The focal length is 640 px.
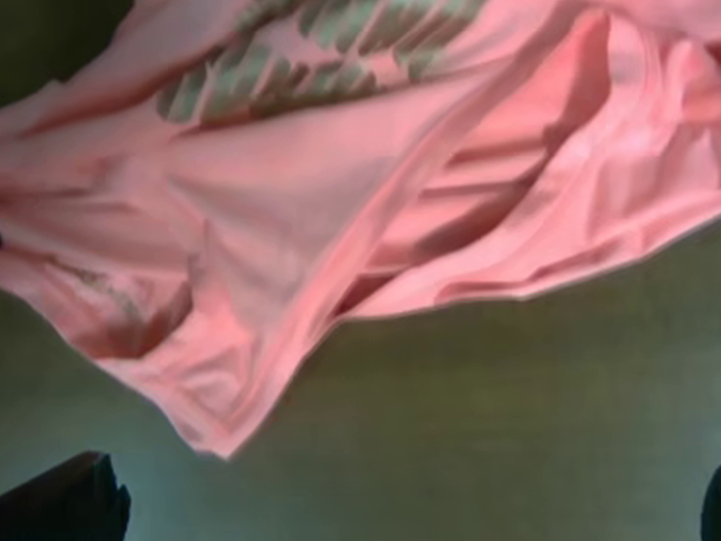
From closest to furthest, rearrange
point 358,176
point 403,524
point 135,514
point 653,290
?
point 653,290 < point 358,176 < point 403,524 < point 135,514

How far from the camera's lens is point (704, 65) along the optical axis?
0.262 metres

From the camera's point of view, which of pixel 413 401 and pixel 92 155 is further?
pixel 92 155

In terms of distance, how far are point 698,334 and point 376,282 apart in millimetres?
160

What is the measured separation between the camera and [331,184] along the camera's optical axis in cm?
32.9

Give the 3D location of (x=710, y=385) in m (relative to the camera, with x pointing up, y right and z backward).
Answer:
(-0.055, 0.166, -0.288)

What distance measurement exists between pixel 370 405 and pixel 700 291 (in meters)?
0.178

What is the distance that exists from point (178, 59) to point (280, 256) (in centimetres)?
11.8

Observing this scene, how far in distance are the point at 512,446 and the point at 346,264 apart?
0.127 m

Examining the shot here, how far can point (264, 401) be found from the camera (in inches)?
14.21

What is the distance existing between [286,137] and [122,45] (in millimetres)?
118

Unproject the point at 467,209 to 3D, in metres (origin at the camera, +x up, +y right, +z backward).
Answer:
(0.031, 0.055, -0.317)

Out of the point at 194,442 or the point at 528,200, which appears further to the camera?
the point at 194,442

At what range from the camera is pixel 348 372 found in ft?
1.152

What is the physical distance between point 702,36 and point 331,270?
0.677 feet

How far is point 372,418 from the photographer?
349 mm

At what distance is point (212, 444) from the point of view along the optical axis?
379 millimetres

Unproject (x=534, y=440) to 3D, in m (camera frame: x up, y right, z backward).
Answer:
(-0.087, 0.089, -0.320)

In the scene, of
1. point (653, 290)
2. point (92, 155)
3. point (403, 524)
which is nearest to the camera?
point (653, 290)

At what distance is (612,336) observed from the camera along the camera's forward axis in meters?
0.302

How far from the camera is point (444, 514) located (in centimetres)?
34.0

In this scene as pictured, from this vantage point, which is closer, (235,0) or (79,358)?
(235,0)

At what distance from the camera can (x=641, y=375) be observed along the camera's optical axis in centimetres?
29.9
